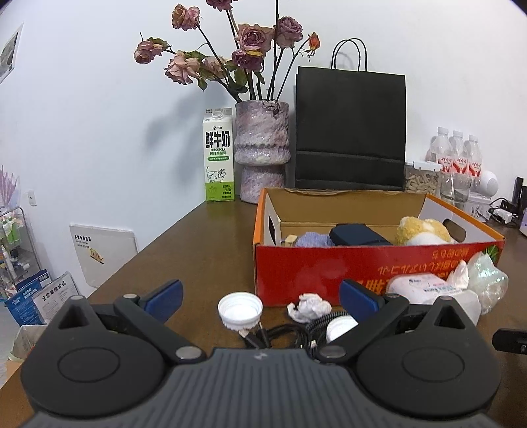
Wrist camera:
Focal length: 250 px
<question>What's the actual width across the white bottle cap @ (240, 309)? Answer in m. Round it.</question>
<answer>0.04</answer>
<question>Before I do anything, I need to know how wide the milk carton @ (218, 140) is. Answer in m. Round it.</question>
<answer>0.07</answer>
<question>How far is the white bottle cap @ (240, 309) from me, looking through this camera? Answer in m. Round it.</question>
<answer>0.21</answer>
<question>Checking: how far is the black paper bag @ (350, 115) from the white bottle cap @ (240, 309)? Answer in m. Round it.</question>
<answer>0.47</answer>
